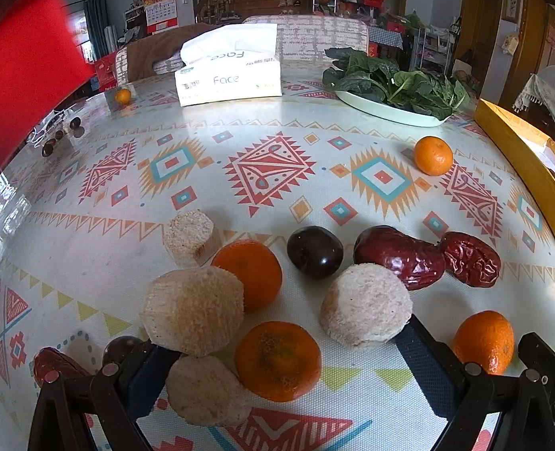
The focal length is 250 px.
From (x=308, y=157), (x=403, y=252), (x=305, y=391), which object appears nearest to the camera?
(x=305, y=391)

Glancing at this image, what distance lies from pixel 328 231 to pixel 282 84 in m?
0.309

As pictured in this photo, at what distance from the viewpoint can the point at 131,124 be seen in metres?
0.292

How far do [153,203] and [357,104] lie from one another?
0.801ft

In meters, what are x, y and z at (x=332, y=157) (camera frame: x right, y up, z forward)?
(0.046, 0.057, 0.197)

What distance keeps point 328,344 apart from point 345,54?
375mm

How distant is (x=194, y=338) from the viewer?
0.074m

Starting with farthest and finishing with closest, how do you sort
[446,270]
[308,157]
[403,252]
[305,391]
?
[308,157] > [446,270] > [403,252] > [305,391]

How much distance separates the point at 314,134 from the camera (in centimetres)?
22.4

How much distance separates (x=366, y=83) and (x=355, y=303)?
0.854 feet

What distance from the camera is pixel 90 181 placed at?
0.207m

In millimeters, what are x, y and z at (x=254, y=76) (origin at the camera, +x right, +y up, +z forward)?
(-31, 188, 268)

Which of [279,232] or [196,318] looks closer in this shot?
[196,318]

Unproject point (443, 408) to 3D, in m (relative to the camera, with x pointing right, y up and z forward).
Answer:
(0.054, -0.059, 0.049)

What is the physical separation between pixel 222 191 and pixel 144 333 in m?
0.109

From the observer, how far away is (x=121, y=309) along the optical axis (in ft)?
0.384

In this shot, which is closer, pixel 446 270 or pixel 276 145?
pixel 446 270

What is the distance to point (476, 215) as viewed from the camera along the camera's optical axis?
0.152m

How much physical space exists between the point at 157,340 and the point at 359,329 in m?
0.075

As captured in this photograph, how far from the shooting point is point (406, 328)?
82 millimetres

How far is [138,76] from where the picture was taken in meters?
0.671

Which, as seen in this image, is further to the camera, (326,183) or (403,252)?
(326,183)

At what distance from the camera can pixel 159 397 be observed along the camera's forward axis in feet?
0.284
